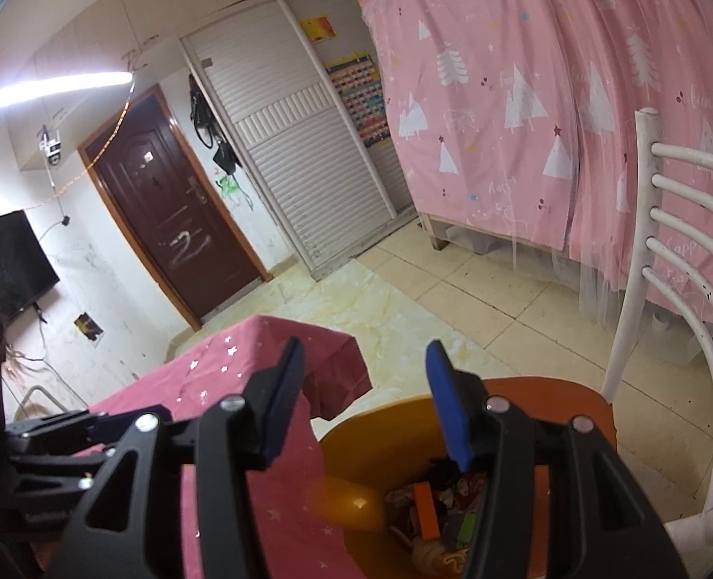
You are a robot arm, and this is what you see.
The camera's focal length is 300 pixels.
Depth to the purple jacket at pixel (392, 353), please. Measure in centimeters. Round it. No purple jacket in view
What is the true 3D distance from the spot at pixel (447, 53) to the spot at pixel (391, 78) (centimeters)? Round it. 41 cm
Given the spot at pixel (493, 239) and the spot at pixel (262, 275), return the one farther from the camera. The spot at pixel (262, 275)
Give the pixel coordinates of an orange chair seat. (555, 393)
